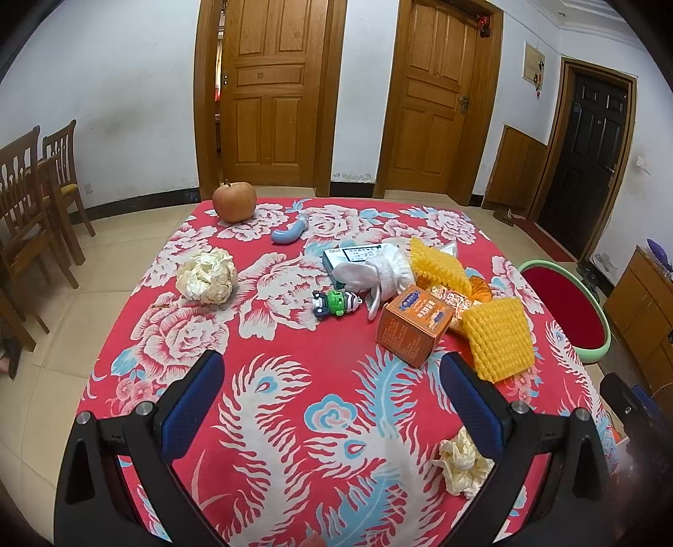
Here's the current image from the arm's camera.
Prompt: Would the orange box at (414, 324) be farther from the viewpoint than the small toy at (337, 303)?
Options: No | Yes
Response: No

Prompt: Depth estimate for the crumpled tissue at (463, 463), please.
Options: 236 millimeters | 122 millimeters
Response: 122 millimeters

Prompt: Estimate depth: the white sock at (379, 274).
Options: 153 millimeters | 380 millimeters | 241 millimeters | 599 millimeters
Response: 241 millimeters

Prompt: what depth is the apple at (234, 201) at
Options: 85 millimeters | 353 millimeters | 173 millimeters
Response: 353 millimeters

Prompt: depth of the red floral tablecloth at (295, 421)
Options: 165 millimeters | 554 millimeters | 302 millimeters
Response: 165 millimeters

